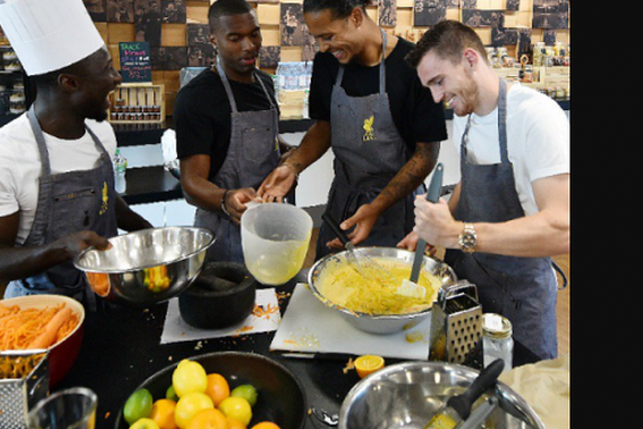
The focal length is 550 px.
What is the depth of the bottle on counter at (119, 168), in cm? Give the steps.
Edges: (119, 148), (119, 193)
Real size: about 31.7 cm
Apparent size = 193 - 148 = 45 px
Distance from the camera = focal length * real size / apparent size = 550 * 31.7 / 45 = 387.4 cm
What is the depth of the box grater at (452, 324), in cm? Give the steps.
Edges: (457, 281), (457, 364)
Real size: about 18.6 cm
Apparent size = 364 - 281 = 83 px
Distance from the camera = focal length * real size / apparent size = 550 * 18.6 / 83 = 123.3 cm
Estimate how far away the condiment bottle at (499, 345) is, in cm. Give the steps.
Edges: (504, 317), (505, 371)
Real size: about 12.5 cm
Apparent size = sqrt((505 - 504)^2 + (371 - 317)^2) = 54 px
Distance from the camera = focal length * real size / apparent size = 550 * 12.5 / 54 = 127.3 cm
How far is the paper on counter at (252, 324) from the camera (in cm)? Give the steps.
Edges: (163, 322), (280, 309)
Real size: about 33.8 cm
Apparent size = sqrt((280 - 163)^2 + (322 - 309)^2) = 118 px
Distance from the camera = focal length * real size / apparent size = 550 * 33.8 / 118 = 157.5 cm
